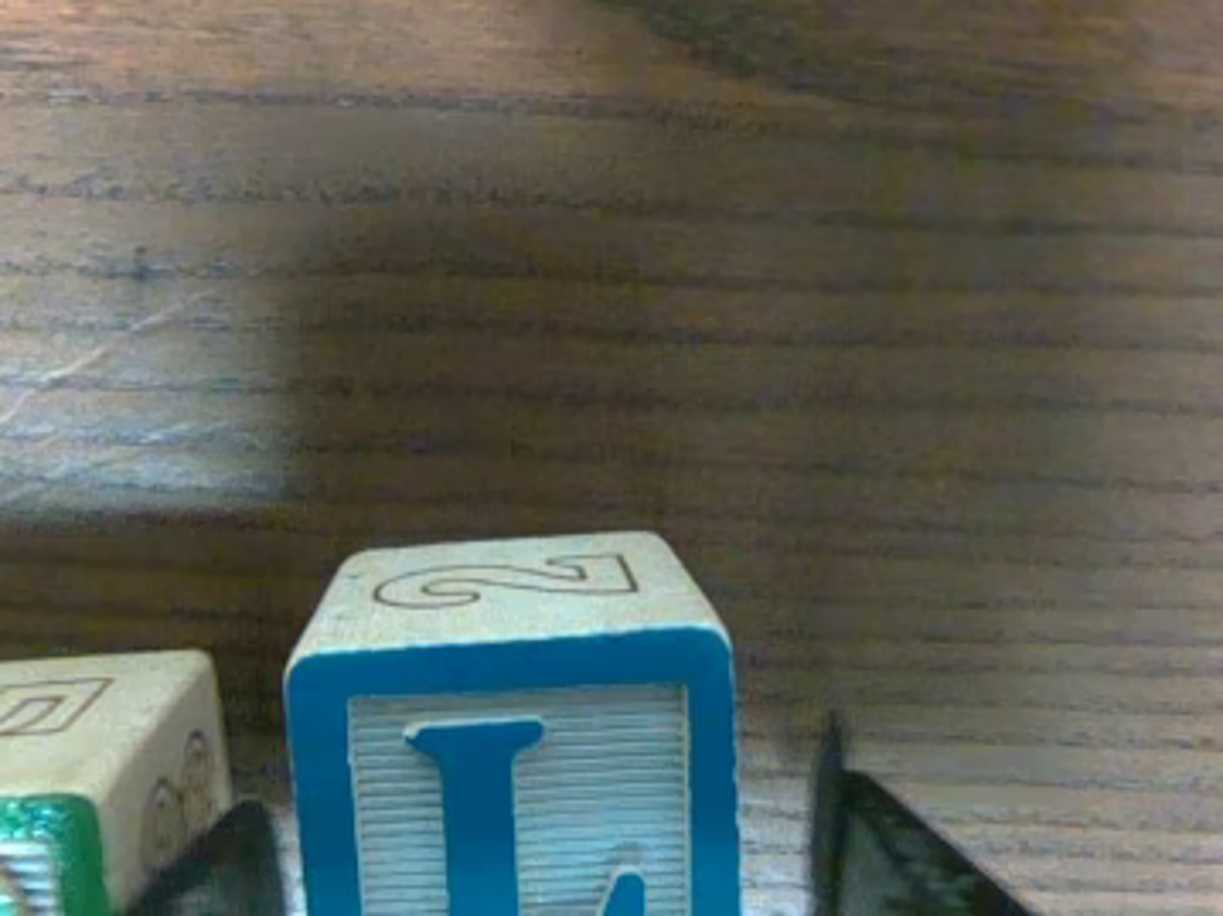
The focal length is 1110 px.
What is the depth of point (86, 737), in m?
0.081
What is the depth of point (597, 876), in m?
0.080
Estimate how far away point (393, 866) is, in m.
0.080
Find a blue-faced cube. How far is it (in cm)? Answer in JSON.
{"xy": [512, 669], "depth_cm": 7.8}
